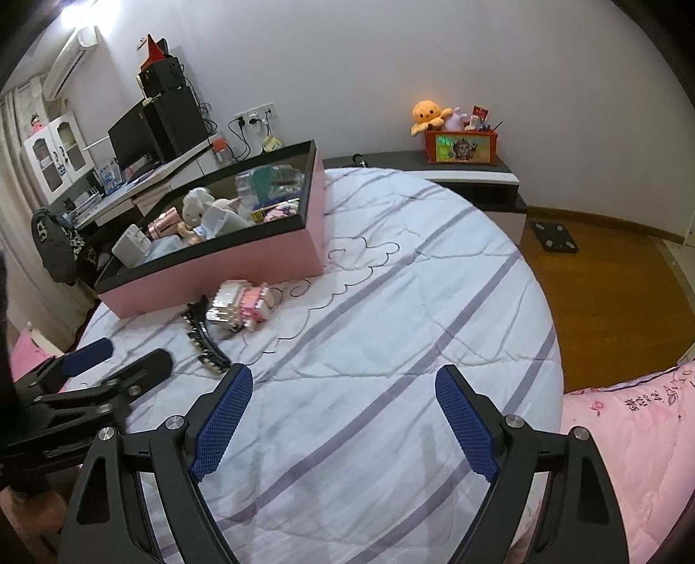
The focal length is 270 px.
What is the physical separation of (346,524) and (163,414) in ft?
0.509

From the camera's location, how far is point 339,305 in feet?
0.646

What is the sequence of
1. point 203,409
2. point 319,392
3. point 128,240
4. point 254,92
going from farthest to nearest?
point 254,92 → point 128,240 → point 319,392 → point 203,409

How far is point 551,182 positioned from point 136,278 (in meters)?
1.786

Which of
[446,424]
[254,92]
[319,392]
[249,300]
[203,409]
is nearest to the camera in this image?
[203,409]

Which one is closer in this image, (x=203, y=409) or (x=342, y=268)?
(x=203, y=409)

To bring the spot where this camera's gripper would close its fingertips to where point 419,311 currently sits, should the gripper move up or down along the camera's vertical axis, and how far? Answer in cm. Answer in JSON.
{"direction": "up", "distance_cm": 2.7}

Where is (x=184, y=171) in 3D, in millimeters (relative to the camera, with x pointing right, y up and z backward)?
(-759, 612, -1028)

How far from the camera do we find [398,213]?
260mm

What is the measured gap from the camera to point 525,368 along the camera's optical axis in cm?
13.2

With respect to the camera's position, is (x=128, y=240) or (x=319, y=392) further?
(x=128, y=240)

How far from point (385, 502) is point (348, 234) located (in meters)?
0.221

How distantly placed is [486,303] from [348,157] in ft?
4.272

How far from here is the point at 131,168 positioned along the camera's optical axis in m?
1.370

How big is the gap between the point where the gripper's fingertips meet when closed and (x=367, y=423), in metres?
0.035

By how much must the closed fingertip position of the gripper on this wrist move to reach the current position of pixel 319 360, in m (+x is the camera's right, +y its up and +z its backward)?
(-0.016, -0.004, -0.040)

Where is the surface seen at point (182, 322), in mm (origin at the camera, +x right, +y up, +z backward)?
(-153, -23, -225)

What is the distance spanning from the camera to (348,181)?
338 millimetres

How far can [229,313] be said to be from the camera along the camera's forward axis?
0.641ft

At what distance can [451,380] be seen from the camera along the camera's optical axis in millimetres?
97

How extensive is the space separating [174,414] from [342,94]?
4.546 feet

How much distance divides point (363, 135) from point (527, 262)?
1027mm

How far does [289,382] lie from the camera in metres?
0.163

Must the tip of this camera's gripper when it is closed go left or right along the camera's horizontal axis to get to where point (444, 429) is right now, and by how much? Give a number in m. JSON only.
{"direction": "right", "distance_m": 0.053}

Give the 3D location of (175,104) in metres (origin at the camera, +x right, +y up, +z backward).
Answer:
(-0.846, 0.980, -0.892)

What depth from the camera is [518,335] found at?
147mm

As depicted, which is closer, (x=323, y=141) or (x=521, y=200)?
(x=521, y=200)
